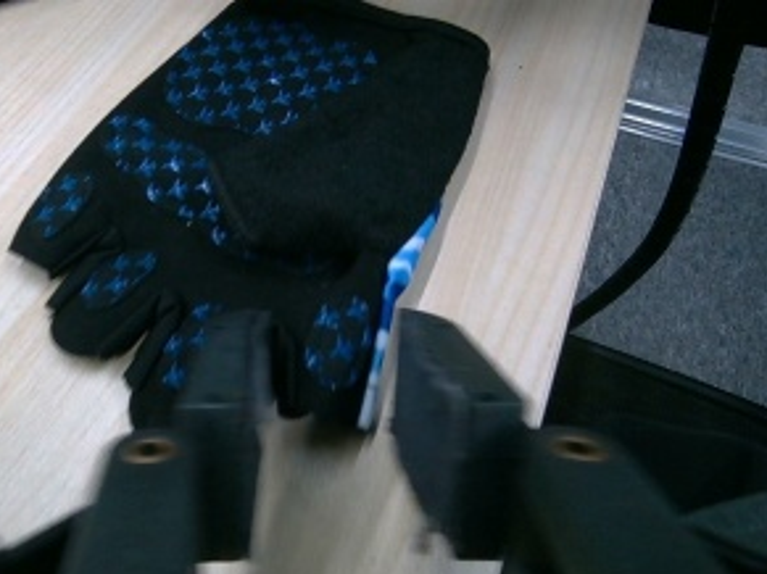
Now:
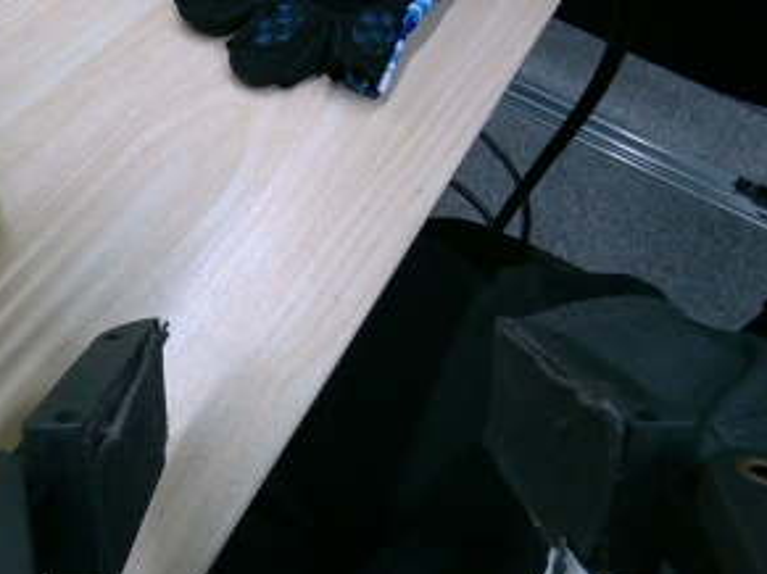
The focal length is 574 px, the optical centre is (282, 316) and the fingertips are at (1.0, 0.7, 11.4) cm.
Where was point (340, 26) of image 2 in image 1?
[288, 341]
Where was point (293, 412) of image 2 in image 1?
out of view
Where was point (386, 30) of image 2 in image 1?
[357, 330]
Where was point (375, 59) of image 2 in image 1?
[346, 392]
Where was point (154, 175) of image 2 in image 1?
out of view
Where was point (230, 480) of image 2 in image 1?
out of view
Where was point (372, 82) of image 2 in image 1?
[349, 419]
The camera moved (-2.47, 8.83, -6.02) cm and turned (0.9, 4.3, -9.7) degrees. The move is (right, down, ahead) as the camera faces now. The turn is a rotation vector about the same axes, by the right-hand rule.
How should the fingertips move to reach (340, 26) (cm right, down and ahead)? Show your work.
Match in image 1: (288, 341)
Lens distortion: small
Without the rotation = (288, 341) rotated by (-0.9, -4.3, 9.7) degrees = (240, 347)
Shift in y = 347 - 26 = 321 px
Pixels from centre = 347 - 316 = 31 px
Depth = (focal length × move down - pixels from centre × move ahead) / shift = (574 × 8.83 - 31 × (-6.02)) / 321 = (5068.42 - (-186.62)) / 321 = 5255.04 / 321 = 16.4 cm
Right of the camera = (x - centre x) × depth / focal length = (340 - 282) × 16.4 / 574 = 1.7 cm
Down from the camera = (y - centre y) × depth / focal length = (26 - 316) × 16.4 / 574 = -8.3 cm
From the fingertips = (right, down, depth) - fingertips = (1.7, -8.3, 16.4) - (1.0, 0.7, 11.4) = (0.7, -9.0, 5.0) cm
Between the fingers? no
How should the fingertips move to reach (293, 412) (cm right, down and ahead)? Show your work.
Match in image 1: out of view, so can't triangulate
Depth ≈ 12.8 cm
Right of the camera = (x - centre x) × depth / focal length = (293 - 282) × 12.8 / 574 = 0.2 cm
Down from the camera = (y - centre y) × depth / focal length = (412 - 316) × 12.8 / 574 = 2.1 cm
From the fingertips = (right, down, depth) - fingertips = (0.2, 2.1, 12.8) - (1.0, 0.7, 11.4) = (-0.8, 1.4, 1.4) cm
Between the fingers? maybe
